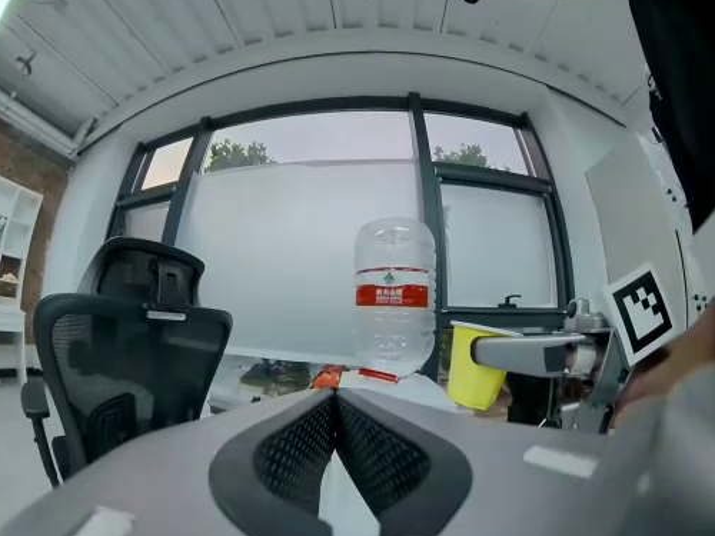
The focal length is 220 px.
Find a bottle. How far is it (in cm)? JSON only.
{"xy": [395, 296], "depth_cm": 51.2}
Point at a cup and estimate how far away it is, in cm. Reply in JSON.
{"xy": [474, 369], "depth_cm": 17.6}
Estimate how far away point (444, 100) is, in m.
1.15
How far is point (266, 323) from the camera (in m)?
1.16
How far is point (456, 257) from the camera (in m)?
1.04
